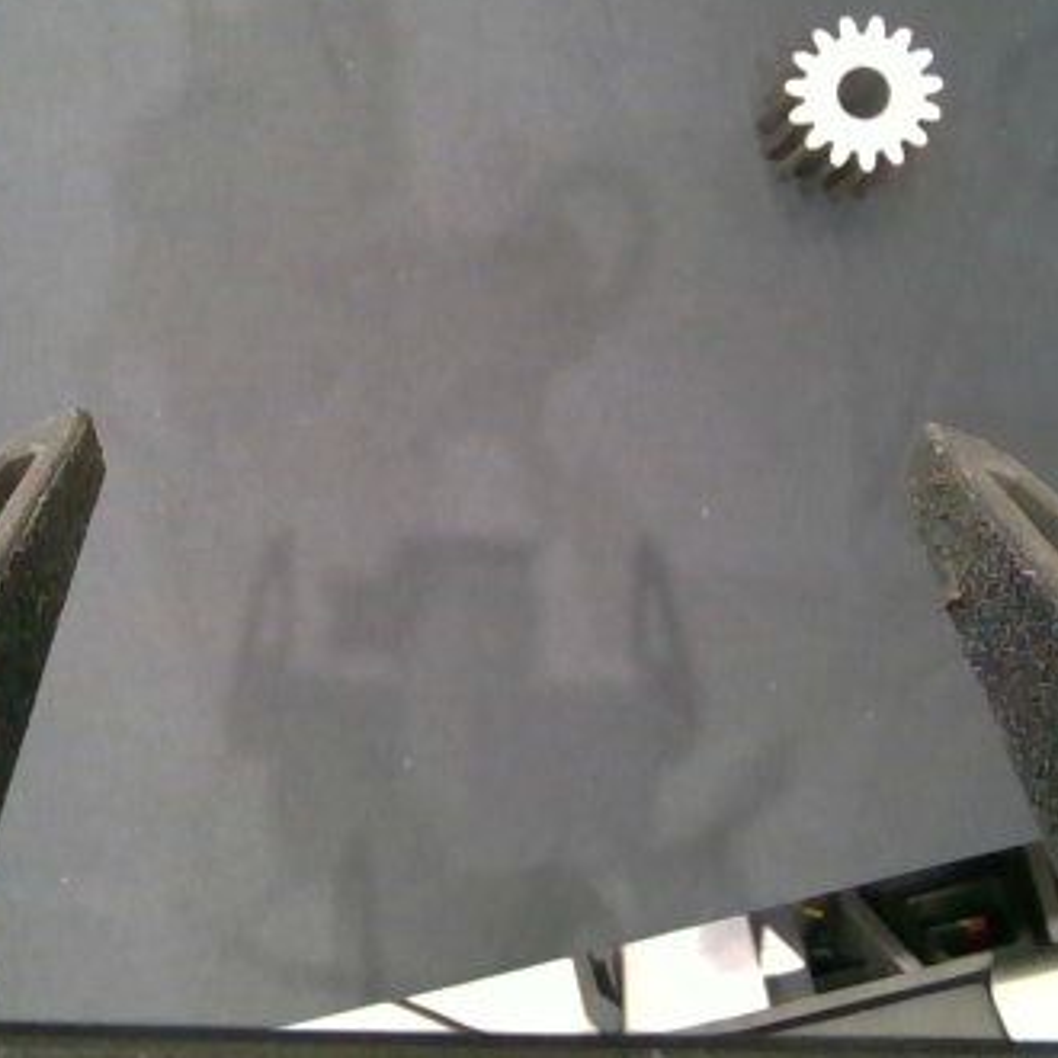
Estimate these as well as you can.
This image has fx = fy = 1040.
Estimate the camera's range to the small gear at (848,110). about 11.7 inches
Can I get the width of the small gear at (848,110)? about 1.6 inches
